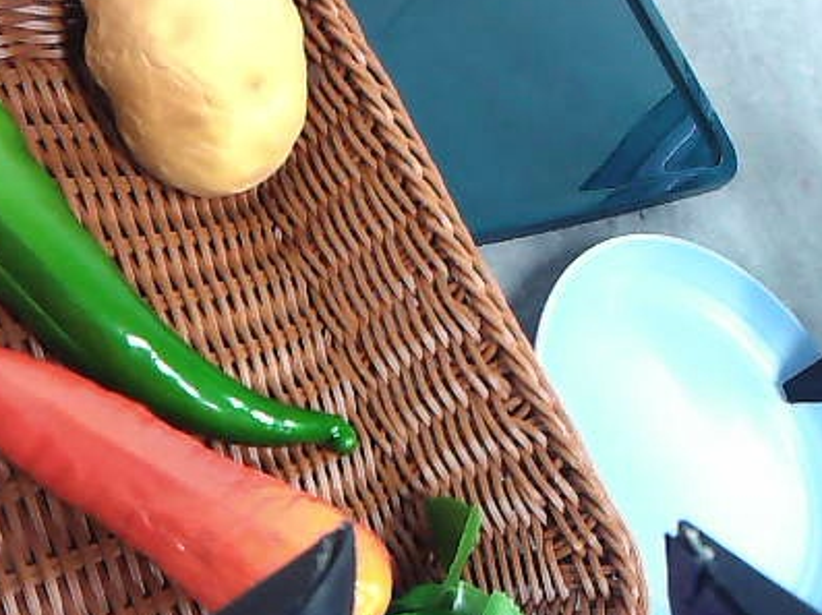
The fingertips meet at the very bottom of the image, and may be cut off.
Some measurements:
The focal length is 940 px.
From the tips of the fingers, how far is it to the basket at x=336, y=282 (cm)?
Approx. 22.5cm.
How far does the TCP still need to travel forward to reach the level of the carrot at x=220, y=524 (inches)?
Approx. 4.3in.
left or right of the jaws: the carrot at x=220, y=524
Left.
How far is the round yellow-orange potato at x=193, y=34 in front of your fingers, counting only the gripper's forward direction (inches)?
Approx. 7.4in.
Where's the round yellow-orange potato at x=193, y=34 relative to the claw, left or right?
Left.
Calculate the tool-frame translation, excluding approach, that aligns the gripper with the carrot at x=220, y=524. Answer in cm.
Left: 7.7cm, down: 5.3cm.
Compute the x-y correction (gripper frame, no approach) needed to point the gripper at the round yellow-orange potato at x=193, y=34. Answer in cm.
Left: 9.5cm, up: 6.5cm.
